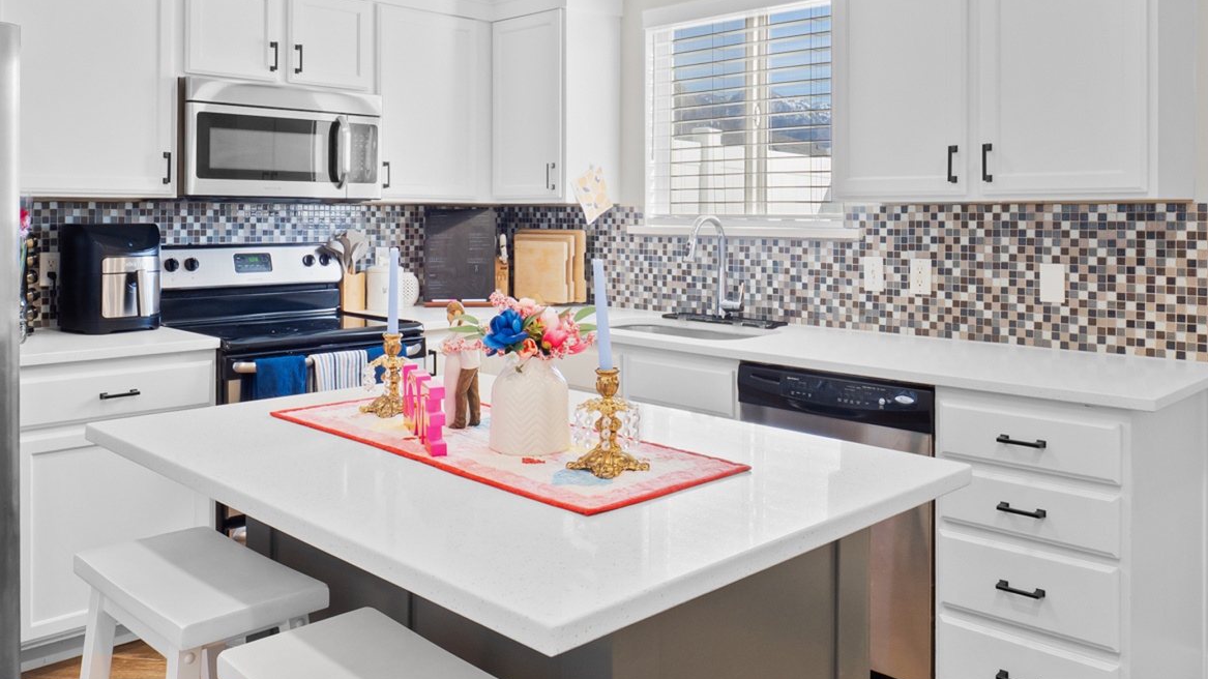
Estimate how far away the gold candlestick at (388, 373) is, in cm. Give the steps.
Edge pixels: (400, 337), (377, 416)
Physical size ≈ 16.6 cm
Size in pixels = sqrt((400 - 377)^2 + (416 - 337)^2) = 82 px
Focal length ≈ 980 px
Distance from the camera = focal length * physical size / size in pixels = 980 * 16.6 / 82 = 198.4 cm
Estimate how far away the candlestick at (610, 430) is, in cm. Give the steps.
Edge pixels: (608, 367), (608, 479)
Physical size ≈ 17.1 cm
Size in pixels = 479 - 367 = 112 px
Distance from the camera = focal length * physical size / size in pixels = 980 * 17.1 / 112 = 149.6 cm
